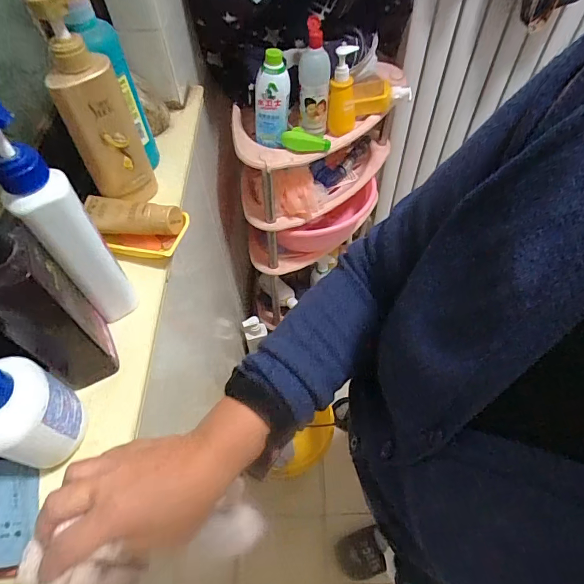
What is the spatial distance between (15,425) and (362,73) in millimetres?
869

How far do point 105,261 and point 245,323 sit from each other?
2.859 feet

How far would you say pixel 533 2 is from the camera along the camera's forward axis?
757 mm

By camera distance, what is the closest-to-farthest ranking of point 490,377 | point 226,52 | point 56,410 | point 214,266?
point 490,377, point 56,410, point 226,52, point 214,266

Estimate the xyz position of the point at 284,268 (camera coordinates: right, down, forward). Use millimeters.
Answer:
(-21, -64, 1121)

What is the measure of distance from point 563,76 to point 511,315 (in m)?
0.13

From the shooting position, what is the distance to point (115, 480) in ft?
0.97

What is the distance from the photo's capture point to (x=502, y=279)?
22.0cm

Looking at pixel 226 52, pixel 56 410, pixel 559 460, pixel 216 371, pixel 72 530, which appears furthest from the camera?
pixel 216 371

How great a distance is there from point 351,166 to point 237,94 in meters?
0.34

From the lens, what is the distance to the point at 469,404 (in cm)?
23.8

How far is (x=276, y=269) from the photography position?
111.4cm

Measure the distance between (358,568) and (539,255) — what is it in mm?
1165

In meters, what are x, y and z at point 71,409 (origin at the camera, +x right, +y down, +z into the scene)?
(-0.199, 0.106, 0.366)

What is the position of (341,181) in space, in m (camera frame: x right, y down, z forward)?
(0.127, -0.279, 1.030)

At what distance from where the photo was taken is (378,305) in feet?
1.08

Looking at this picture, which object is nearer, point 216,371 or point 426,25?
point 426,25

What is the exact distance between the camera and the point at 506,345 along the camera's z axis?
22.2 centimetres

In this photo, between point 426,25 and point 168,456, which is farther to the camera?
point 426,25

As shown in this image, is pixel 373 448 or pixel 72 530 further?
pixel 373 448

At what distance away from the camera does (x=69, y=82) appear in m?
0.41

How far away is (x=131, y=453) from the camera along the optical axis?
1.066 feet

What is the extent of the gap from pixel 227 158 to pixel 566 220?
33.21 inches
